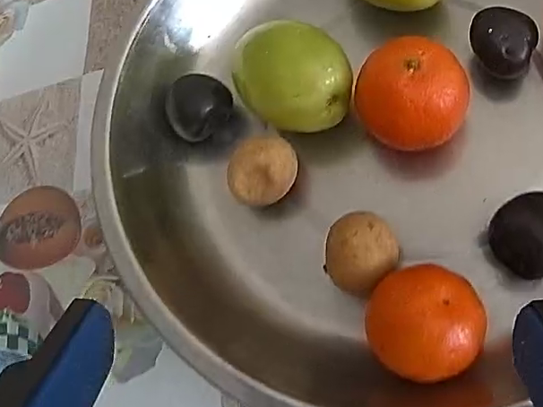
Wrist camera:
The dark plum at [200, 108] measures 3 cm across.
From the viewpoint of this photo, the orange at [424, 310] is 15 cm away.
From where the picture was taken, the small brown fruit at [364, 250] is about 17 cm away.
